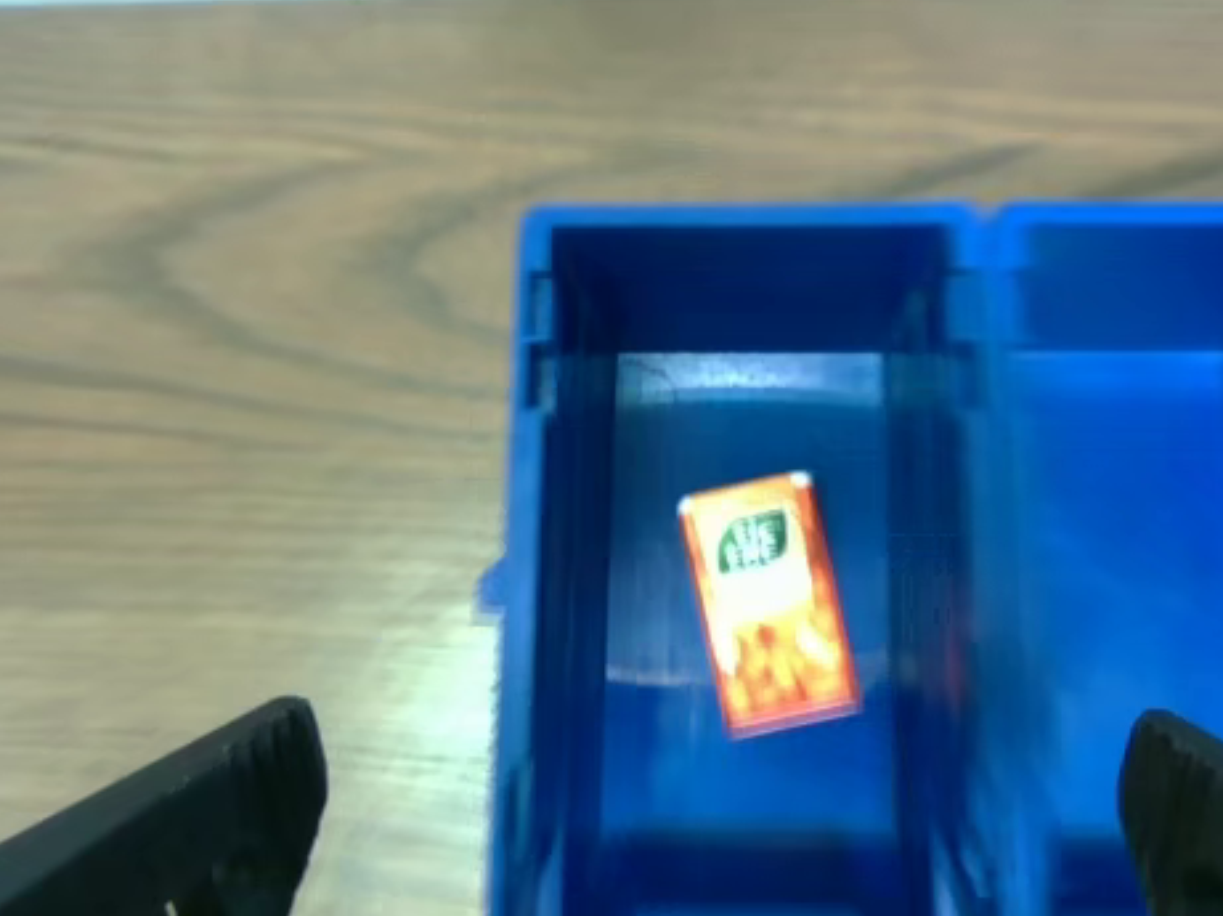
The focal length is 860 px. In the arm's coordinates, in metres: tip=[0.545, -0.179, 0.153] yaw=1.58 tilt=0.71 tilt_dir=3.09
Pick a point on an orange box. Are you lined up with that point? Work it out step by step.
Orange box: pixel (765, 609)
Where the gripper would land if lowered vertically: (711, 699)
Gap right in the picture: about 0.013 m
Gap up in the picture: about 0.024 m
Picture right, in the arm's axes = (cos(yaw), sin(yaw)) = (cos(1.58), sin(1.58)) = (-0.009, 1.000)
Picture up, in the arm's axes = (-sin(yaw), cos(yaw)) = (-1.000, -0.009)
Move = gap right * picture right + gap up * picture up = 0.013 * (-0.009, 1.000) + 0.024 * (-1.000, -0.009) = (-0.024, 0.013) m
Goal = tip + move = (0.545, -0.179) + (-0.024, 0.013) = (0.521, -0.166) m
Length of the move = sqrt((-0.024)^2 + 0.013^2) = 0.027 m
Lined up (within 0.02 m)? 0.027 >= 0.02, so no
